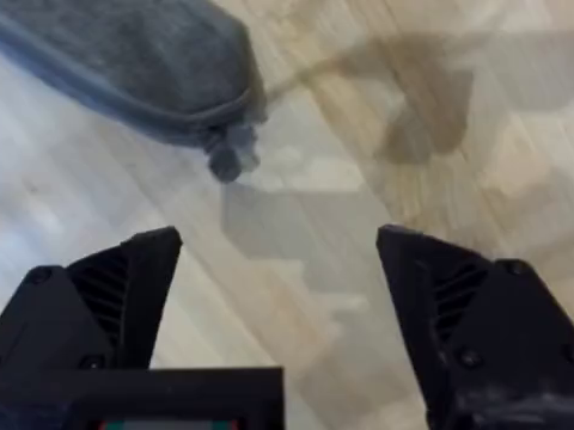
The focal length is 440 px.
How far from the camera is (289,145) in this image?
27.5 centimetres

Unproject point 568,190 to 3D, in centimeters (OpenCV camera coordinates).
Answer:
(16.3, -1.4, 25.7)

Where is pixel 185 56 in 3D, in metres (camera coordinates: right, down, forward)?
(-0.051, -0.080, 0.217)

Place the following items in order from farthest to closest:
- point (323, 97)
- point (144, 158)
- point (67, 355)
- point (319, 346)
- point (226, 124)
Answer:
point (319, 346) → point (144, 158) → point (323, 97) → point (226, 124) → point (67, 355)

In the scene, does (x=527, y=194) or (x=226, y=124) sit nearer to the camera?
(x=226, y=124)

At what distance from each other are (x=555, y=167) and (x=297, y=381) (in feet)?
0.758

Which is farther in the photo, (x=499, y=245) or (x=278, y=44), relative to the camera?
(x=499, y=245)

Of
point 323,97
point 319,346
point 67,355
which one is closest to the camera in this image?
point 67,355

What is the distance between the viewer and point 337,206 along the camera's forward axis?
0.285m

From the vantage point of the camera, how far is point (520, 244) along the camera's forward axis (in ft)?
0.896

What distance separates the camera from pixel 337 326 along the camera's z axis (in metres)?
0.317

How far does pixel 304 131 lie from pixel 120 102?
11.2 cm

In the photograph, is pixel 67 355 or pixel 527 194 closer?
pixel 67 355

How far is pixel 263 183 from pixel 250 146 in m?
0.026

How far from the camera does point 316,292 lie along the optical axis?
310 millimetres

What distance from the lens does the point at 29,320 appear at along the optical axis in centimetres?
12.2

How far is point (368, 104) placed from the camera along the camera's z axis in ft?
0.847

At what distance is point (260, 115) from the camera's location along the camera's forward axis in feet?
0.891

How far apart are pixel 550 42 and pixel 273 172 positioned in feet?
0.553

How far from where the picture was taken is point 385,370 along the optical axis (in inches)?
12.75

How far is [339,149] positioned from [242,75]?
7.5 cm

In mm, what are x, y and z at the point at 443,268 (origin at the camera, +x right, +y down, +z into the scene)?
(52, 18, 148)

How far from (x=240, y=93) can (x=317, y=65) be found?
0.170 feet
